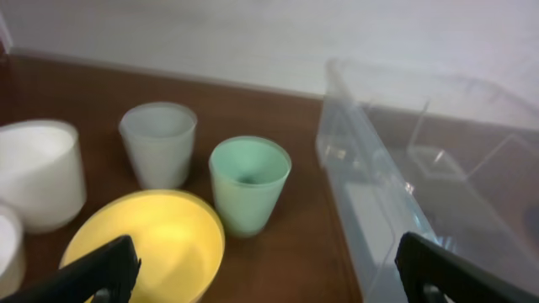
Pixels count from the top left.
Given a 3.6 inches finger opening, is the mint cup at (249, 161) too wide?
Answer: no
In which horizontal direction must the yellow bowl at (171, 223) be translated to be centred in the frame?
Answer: right
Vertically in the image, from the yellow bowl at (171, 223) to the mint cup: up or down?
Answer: up
